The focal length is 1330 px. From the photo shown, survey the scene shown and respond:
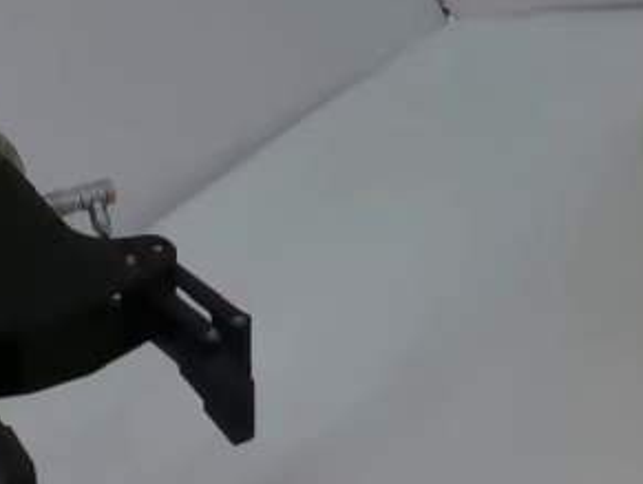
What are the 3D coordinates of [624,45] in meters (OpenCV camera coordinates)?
(0.181, -0.118, 0.807)

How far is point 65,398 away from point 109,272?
0.380m

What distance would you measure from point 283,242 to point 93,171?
0.691 feet

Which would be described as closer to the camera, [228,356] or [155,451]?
[228,356]

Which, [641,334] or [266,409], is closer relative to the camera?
[641,334]

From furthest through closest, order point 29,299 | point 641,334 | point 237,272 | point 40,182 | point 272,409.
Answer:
point 40,182 → point 237,272 → point 272,409 → point 641,334 → point 29,299

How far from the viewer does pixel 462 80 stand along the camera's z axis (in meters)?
0.902

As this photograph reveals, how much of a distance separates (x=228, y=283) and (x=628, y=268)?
28.3cm

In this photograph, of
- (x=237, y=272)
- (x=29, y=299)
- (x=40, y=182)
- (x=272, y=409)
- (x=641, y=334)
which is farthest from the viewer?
(x=40, y=182)

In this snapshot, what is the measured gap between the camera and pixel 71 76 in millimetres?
933

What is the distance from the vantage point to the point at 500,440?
0.515m

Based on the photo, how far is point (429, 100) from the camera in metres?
0.900

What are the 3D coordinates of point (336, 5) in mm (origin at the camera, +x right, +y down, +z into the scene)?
(12, -179, 1005)

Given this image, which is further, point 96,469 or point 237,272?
point 237,272

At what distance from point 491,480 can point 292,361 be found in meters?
0.183

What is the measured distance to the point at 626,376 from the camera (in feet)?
1.680

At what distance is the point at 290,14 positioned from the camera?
99.0 cm

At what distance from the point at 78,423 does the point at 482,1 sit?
45.9 cm

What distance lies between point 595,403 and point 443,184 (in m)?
0.275

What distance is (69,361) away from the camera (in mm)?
396

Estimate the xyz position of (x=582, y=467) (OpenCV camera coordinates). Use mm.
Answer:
(91, 79, 477)

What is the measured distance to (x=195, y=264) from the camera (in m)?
0.846

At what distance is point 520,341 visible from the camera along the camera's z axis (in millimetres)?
572
